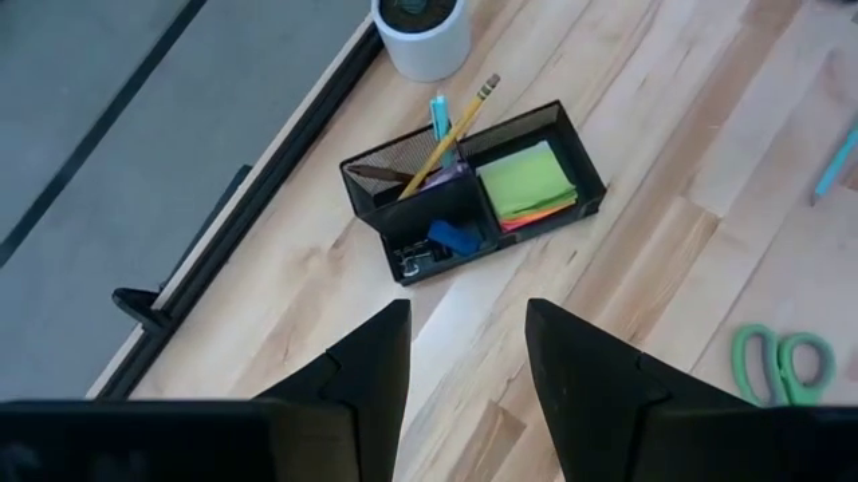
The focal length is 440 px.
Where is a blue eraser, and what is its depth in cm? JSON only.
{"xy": [451, 236], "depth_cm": 42.7}
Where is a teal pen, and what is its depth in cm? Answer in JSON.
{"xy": [829, 176], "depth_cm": 39.4}
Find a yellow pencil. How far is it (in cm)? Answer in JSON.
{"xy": [465, 121], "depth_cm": 34.7}
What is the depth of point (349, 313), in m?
0.451
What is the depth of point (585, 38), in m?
0.470
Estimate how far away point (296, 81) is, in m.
1.587
